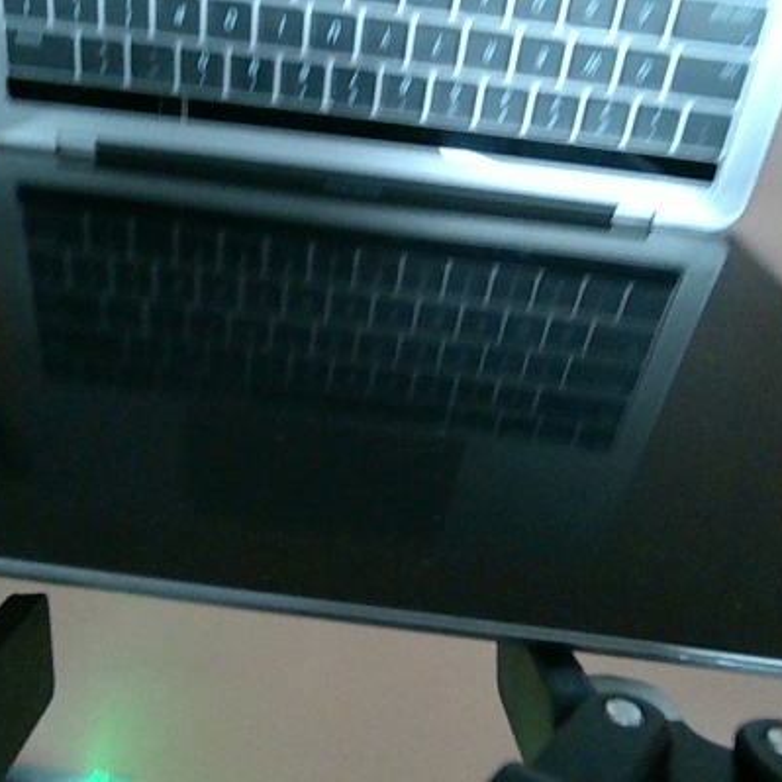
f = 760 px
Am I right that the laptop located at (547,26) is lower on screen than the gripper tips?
No.
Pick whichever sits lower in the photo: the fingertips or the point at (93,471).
The fingertips.
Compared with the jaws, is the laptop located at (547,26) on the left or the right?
Right.
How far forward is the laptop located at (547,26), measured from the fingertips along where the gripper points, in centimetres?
11.8 centimetres.
